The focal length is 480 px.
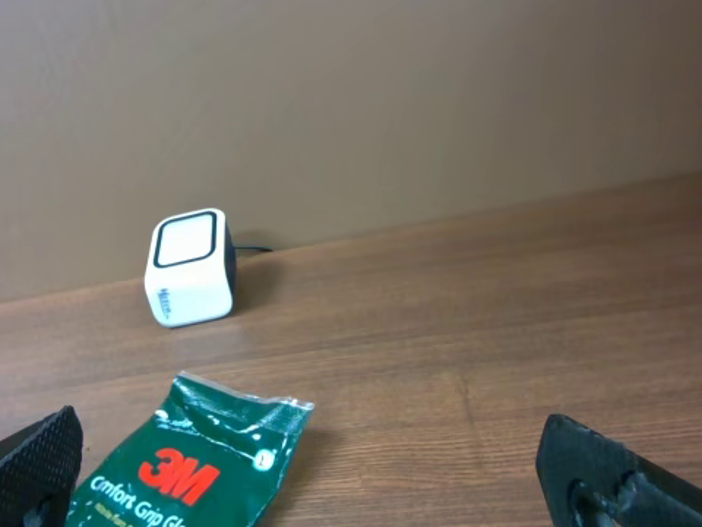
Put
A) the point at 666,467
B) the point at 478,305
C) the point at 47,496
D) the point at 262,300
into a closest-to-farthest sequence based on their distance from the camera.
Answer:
the point at 47,496 < the point at 666,467 < the point at 478,305 < the point at 262,300

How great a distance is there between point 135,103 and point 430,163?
1.189 feet

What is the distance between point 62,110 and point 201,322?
1.024 feet

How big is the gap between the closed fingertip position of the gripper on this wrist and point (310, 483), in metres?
0.23

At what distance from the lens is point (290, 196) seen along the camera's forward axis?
0.60 m

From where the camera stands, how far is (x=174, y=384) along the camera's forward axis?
1.234 feet

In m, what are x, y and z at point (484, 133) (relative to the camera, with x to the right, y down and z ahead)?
(0.157, -0.154, 0.577)

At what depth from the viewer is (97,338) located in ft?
1.68

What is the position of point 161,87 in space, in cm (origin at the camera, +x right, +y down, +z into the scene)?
(-22.1, -20.6, 53.3)

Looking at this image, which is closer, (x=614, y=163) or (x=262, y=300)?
(x=262, y=300)

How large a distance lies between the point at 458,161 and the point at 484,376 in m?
0.31

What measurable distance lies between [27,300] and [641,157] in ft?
2.74

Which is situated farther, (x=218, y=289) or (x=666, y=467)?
(x=218, y=289)

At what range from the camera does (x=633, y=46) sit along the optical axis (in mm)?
539

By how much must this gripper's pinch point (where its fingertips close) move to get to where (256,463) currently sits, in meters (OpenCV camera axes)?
(-0.053, 0.095, 0.208)

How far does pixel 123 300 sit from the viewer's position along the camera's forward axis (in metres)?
0.58

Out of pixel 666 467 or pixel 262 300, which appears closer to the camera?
pixel 666 467

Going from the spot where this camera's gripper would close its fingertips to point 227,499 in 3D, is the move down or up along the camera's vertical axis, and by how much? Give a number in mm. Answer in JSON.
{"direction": "down", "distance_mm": 109}

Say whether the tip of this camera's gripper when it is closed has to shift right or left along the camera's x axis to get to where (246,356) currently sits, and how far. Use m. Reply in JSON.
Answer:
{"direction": "left", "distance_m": 0.089}

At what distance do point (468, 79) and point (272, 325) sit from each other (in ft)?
1.15

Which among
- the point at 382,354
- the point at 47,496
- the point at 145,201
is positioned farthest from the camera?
the point at 145,201

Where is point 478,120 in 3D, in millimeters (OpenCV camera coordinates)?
(149, -167, 569)

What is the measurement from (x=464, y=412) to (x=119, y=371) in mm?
327

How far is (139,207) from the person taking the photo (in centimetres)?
60.1

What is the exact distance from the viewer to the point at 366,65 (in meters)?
0.53

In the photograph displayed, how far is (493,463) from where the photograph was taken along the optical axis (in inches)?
11.58

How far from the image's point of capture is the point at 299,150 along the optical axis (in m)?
0.58
